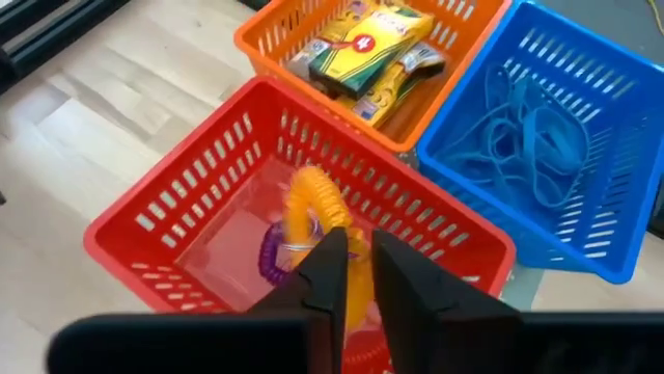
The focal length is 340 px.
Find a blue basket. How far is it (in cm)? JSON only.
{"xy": [540, 135], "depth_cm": 23.1}
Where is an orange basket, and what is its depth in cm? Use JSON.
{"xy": [342, 42], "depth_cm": 21.4}
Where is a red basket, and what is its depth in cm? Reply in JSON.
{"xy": [197, 224], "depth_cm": 18.5}
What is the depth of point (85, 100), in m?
0.38
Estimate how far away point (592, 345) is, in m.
0.04
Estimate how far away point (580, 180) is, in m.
0.22
